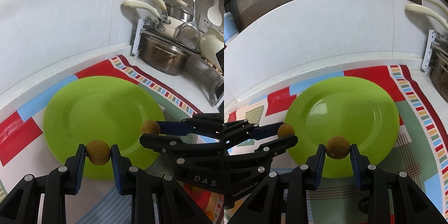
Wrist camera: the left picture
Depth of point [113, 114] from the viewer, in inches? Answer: The camera sees point [113, 114] at a depth of 8.4 inches.
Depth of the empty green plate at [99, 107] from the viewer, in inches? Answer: The camera sees the empty green plate at [99, 107] at a depth of 8.6 inches.
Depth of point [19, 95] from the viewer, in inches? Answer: The camera sees point [19, 95] at a depth of 6.5 inches.
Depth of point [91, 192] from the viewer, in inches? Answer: The camera sees point [91, 192] at a depth of 5.0 inches.
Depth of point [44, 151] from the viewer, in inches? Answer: The camera sees point [44, 151] at a depth of 6.0 inches.
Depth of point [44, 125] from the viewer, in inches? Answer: The camera sees point [44, 125] at a depth of 6.3 inches.
